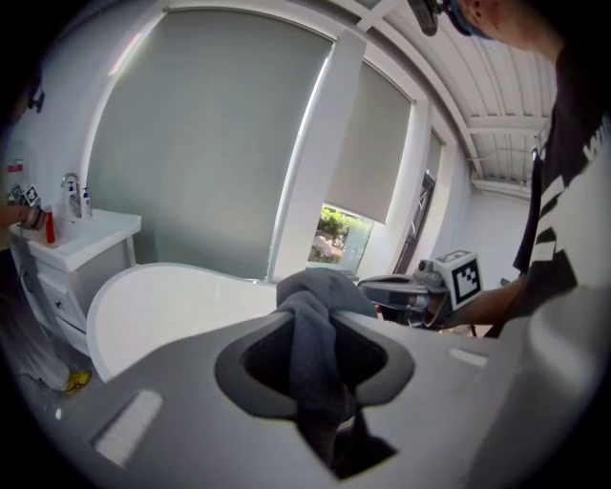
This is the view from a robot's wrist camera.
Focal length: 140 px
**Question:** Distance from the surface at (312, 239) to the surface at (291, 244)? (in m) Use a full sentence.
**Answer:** Taking depth into account, the surface at (291, 244) and the surface at (312, 239) are 0.137 metres apart.

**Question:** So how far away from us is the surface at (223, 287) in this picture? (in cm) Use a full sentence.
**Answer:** The camera sees the surface at (223, 287) at a depth of 71.6 centimetres.

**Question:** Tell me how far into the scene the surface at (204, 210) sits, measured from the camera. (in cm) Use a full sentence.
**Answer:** The surface at (204, 210) has a depth from the camera of 75.1 centimetres.

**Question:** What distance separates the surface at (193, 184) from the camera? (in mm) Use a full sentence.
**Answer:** The distance from the camera to the surface at (193, 184) is 678 millimetres.

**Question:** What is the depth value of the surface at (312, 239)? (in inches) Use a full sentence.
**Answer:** The surface at (312, 239) is at a depth of 35.0 inches.

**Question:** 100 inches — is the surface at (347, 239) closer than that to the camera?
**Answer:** yes

